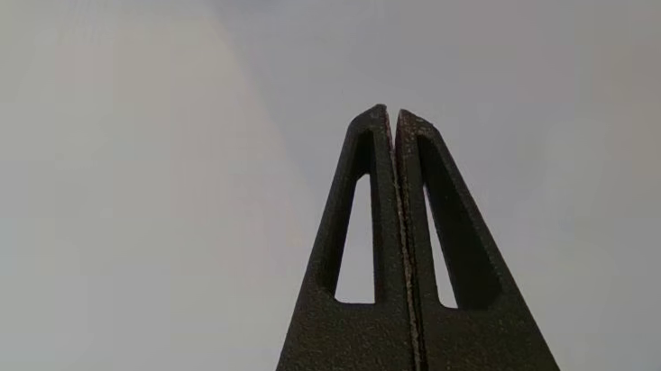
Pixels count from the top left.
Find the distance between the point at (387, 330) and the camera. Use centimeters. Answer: 8.0 cm.
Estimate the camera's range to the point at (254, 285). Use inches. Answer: 12.9 in.
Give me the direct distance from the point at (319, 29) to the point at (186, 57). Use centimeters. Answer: 5.4 cm.
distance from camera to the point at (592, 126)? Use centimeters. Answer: 29.6 cm.
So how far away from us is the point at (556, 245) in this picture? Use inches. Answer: 14.3 in.
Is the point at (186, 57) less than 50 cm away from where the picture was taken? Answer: Yes.
